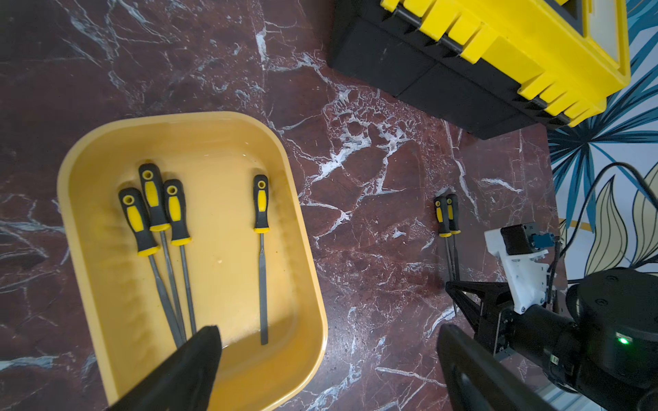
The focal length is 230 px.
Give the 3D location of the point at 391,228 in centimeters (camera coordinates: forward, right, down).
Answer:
(34.2, 9.3, 3.3)

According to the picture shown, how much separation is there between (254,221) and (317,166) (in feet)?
0.342

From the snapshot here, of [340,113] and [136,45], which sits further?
[340,113]

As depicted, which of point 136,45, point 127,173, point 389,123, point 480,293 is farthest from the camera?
point 389,123

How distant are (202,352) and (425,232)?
348 mm

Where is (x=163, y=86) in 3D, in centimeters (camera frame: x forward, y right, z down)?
(24.4, -17.5, -11.7)

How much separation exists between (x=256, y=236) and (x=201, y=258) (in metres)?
0.058

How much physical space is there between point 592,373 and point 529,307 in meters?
0.064

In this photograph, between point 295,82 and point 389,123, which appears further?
point 389,123

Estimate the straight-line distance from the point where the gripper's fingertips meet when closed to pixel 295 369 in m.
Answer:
0.165

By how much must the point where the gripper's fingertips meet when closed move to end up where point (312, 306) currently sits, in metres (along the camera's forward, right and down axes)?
(0.141, -0.017, 0.047)

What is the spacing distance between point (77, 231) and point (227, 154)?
135 millimetres

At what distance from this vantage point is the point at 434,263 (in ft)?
1.213

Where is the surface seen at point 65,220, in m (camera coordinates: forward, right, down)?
(0.156, -0.178, 0.010)

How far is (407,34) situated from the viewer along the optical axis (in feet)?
0.755

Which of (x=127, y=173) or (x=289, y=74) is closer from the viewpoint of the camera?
(x=127, y=173)

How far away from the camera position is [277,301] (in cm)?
26.6

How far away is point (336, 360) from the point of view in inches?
11.45

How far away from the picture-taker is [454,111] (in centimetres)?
36.8

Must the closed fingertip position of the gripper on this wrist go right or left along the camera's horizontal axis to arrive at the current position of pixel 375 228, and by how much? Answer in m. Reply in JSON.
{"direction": "right", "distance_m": 0.068}

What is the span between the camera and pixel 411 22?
0.212 meters

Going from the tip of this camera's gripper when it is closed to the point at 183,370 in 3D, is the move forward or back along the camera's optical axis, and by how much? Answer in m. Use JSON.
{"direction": "back", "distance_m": 0.023}

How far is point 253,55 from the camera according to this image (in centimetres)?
28.5

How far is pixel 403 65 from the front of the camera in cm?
29.6

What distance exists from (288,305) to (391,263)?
15.7 centimetres

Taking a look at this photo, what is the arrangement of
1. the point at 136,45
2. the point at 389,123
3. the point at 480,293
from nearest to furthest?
the point at 136,45
the point at 480,293
the point at 389,123

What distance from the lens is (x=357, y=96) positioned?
0.340 m
